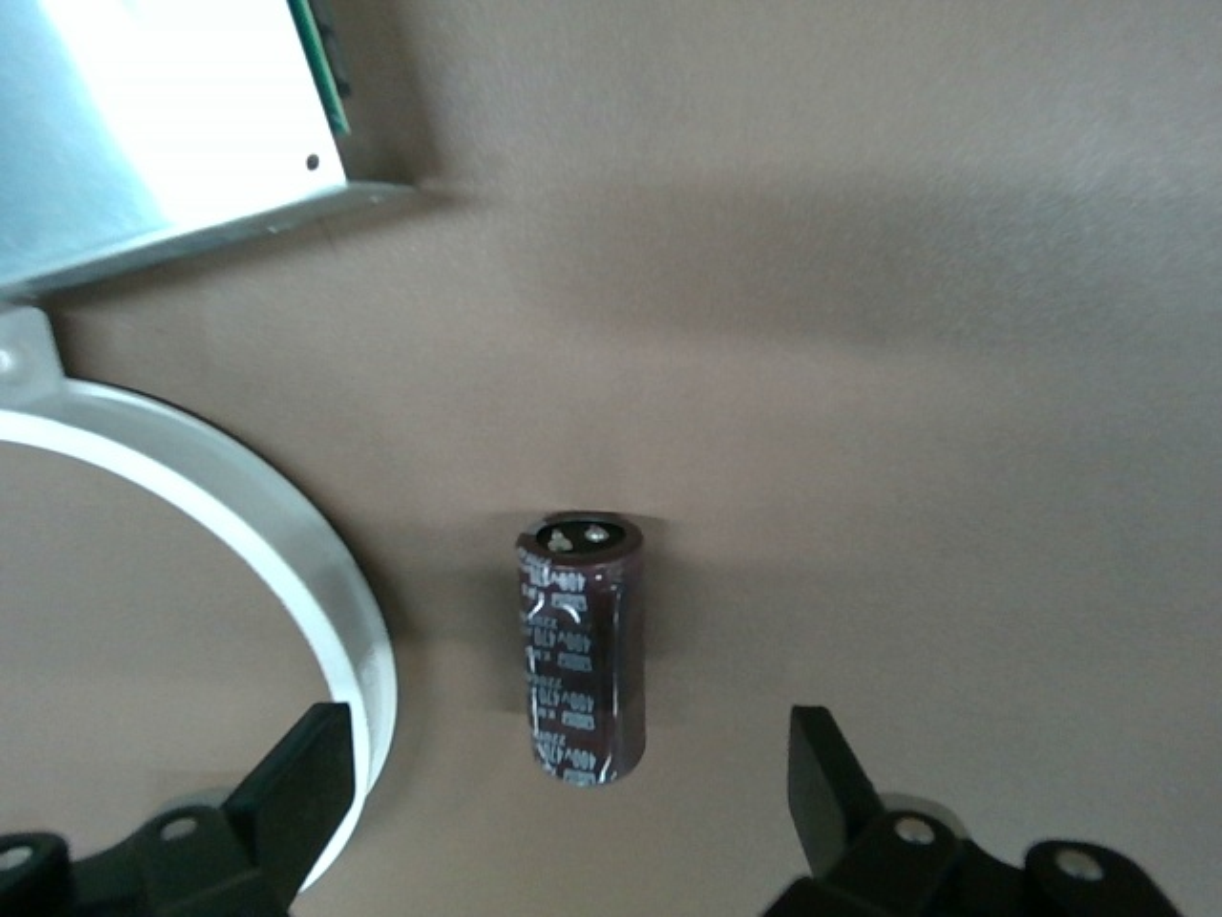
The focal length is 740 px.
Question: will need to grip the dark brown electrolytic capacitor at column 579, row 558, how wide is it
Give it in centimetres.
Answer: Roughly 2.8 cm

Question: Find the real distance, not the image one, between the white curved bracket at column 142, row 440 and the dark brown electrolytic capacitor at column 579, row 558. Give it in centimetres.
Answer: Roughly 10.3 cm

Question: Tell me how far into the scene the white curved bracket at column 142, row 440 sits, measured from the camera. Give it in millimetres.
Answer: Roughly 167 mm

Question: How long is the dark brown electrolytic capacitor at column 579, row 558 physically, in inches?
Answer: Roughly 2.6 in

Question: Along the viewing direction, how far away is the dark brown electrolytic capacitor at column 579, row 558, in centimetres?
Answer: Roughly 16.5 cm

